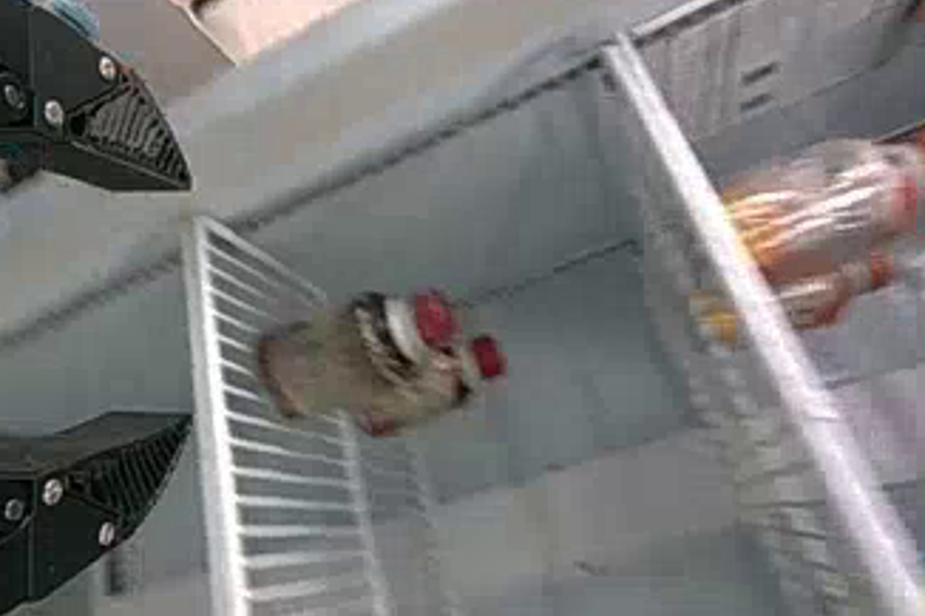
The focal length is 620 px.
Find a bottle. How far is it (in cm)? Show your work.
Position in the image: (818, 208)
Opposite edges: (834, 141), (879, 245)
Apparent size = sqrt((879 - 834)^2 + (245 - 141)^2) = 113 px
True size ≈ 5.9 cm
Depth = focal length * true size / apparent size = 620 * 5.9 / 113 = 32.4 cm
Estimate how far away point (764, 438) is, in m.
0.388
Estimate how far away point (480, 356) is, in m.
0.499
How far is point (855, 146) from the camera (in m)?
0.317
